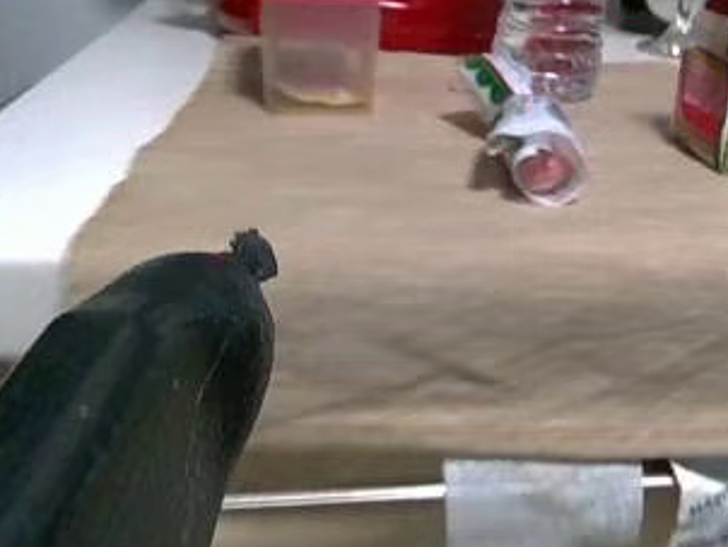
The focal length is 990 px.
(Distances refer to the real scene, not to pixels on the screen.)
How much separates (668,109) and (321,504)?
29.1 centimetres

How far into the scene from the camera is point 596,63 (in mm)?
519

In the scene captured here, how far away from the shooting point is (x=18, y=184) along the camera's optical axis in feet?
1.237

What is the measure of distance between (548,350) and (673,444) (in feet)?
0.192

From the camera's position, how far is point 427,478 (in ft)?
1.144

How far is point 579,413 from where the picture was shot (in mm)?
332

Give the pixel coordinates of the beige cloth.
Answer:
[519, 263]

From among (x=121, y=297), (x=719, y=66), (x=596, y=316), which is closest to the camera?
(x=121, y=297)

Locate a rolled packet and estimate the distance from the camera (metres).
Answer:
(524, 126), 0.361 metres

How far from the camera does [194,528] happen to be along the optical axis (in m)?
0.087

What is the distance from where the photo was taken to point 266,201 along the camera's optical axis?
365mm

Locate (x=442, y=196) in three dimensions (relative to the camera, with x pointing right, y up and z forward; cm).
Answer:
(3.0, 2.9, 37.0)

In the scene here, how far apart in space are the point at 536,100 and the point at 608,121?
11.0 centimetres

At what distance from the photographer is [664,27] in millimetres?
718

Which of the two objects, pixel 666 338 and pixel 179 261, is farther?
pixel 666 338

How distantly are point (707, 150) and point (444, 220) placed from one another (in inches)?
5.53

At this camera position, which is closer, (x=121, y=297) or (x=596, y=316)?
(x=121, y=297)

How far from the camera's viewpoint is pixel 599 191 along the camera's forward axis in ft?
1.241

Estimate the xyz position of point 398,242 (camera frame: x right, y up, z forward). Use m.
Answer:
(0.012, 0.011, 0.329)
